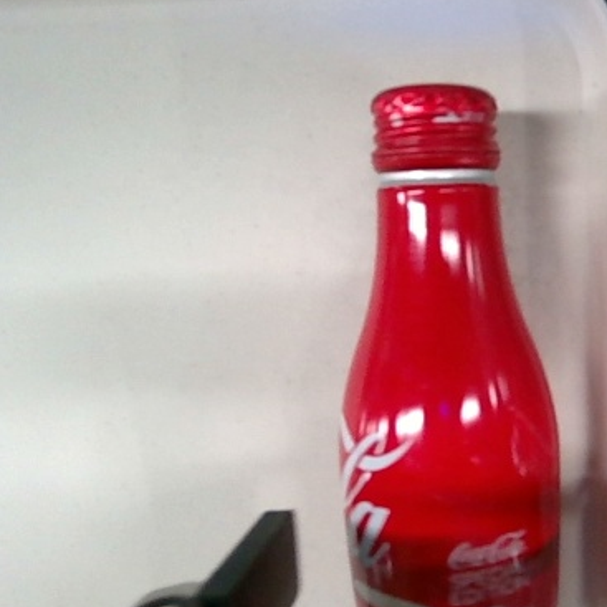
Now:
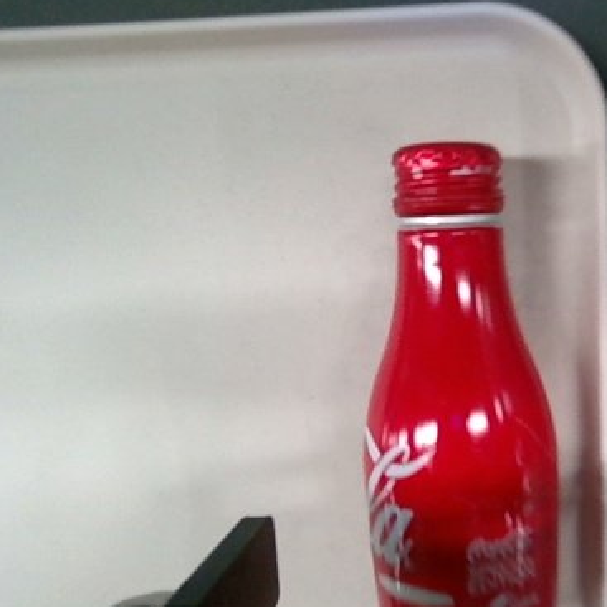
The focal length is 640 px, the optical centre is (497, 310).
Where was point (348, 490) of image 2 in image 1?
[328, 485]
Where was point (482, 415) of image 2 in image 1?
[473, 402]
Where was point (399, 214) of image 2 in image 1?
[379, 169]
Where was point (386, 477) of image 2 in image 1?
[360, 469]
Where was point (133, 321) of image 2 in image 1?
[92, 295]
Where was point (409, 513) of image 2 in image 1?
[385, 512]
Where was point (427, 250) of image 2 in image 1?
[411, 210]
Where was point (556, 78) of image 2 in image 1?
[564, 19]
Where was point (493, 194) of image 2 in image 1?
[487, 146]
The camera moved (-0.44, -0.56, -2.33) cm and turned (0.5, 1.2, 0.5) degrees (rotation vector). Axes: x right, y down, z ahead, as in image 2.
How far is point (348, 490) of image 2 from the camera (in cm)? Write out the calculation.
Match in image 1: (328, 485)
Lens distortion: small
Without the rotation = (328, 485) rotated by (-0.5, -1.2, -0.5) degrees = (315, 494)
Disparity in x = 315 - 348 = -33 px
Pixels from centre = 315 - 497 = -182 px
Depth = (focal length * move right - pixels from centre * move ahead) / disparity = (640 * (-0.44) - (-182) * (-2.33)) / (-33) = (-281.6 - 424.06) / (-33) = -705.66 / (-33) = 21.4 cm
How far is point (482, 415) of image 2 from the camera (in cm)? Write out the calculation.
Match in image 1: (473, 402)
Lens distortion: small
Without the rotation = (473, 402) rotated by (-0.5, -1.2, -0.5) degrees = (460, 408)
Disparity in x = 460 - 482 = -22 px
Pixels from centre = 460 - 497 = -37 px
Depth = (focal length * move right - pixels from centre * move ahead) / disparity = (640 * (-0.44) - (-37) * (-2.33)) / (-22) = (-281.6 - 86.21) / (-22) = -367.81 / (-22) = 16.7 cm
